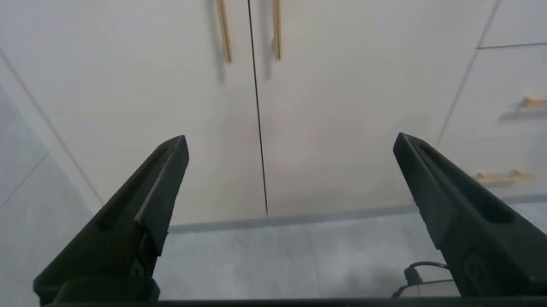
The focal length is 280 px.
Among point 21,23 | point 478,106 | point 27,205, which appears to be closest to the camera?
point 21,23

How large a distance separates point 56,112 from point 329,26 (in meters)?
0.504

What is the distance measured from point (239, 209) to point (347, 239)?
1.175ft

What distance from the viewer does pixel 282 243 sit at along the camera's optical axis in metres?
0.875

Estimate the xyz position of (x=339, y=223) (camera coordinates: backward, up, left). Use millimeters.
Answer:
(-910, -229, -216)

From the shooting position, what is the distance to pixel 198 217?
76.4 centimetres

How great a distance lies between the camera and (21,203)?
0.482 m

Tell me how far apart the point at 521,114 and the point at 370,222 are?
49.0cm

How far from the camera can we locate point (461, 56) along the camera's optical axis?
521mm

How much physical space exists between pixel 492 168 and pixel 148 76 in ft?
2.937

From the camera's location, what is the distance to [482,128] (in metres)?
0.659

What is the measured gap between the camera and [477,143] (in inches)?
27.26

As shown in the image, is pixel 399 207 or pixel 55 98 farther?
pixel 399 207

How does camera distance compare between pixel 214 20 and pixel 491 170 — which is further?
pixel 491 170

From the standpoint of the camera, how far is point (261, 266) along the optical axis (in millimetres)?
823

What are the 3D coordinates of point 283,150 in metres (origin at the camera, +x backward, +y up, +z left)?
(-0.633, 0.008, -0.024)

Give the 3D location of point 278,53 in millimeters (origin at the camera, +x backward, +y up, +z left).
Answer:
(-468, 168, -9)

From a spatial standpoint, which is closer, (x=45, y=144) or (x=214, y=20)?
(x=214, y=20)

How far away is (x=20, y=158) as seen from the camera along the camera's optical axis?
19.14 inches

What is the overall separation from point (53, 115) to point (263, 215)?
534 mm

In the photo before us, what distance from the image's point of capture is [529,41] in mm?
519

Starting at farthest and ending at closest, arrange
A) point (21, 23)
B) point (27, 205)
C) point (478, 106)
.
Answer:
point (478, 106)
point (27, 205)
point (21, 23)

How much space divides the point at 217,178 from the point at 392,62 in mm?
449
